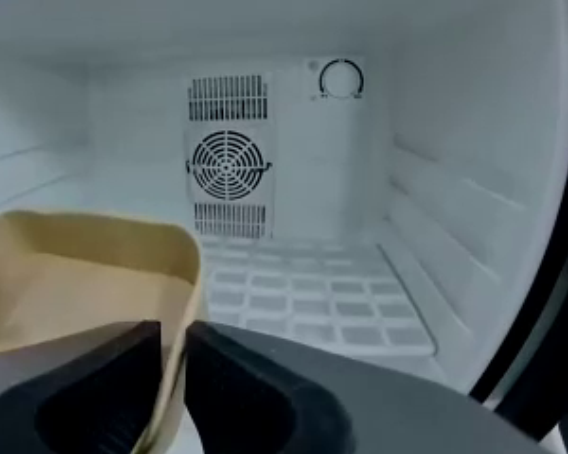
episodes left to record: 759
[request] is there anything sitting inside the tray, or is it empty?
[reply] the part of the tray in view looks empty.
[request] farther from camera: the spot at pixel (x=33, y=80) than the spot at pixel (x=360, y=52)? Reply YES or NO.
[reply] NO
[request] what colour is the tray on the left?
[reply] yellowish tan
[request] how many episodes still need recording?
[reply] 759 episodes
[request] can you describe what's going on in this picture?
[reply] a dark two-fingered gripper is pinching the rim of a shallow container in front of what looks like the inside of a small fridge. the back wall has a round fan cover with slotted vents above and below it, plus a dial to the right. a grid-patterned shelf lies at the bottom and ridges run along the side walls.
[request] Is the round fan grille at (x=230, y=163) less than 0.2 metres out from the lens? Reply YES or NO.
[reply] NO
[request] Need to know how much deeper the spot at (x=315, y=275) is than the spot at pixel (x=101, y=275).
[reply] How much farther the spot at (x=315, y=275) is than the spot at pixel (x=101, y=275) from the camera: 0.151 metres.
